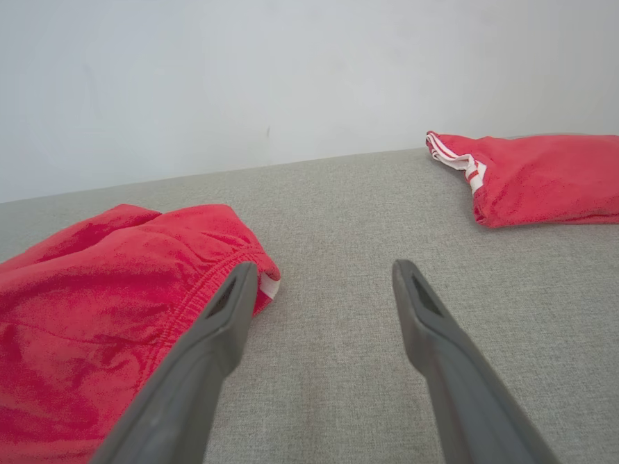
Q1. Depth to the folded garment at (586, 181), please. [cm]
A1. 25.8 cm

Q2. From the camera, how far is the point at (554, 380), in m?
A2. 0.163 m

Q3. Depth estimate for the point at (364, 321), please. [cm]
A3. 21.3 cm

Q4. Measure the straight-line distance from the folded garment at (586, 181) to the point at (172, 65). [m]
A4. 0.589 m

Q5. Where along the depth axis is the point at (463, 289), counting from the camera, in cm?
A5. 22.1 cm

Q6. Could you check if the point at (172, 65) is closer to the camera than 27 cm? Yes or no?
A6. no

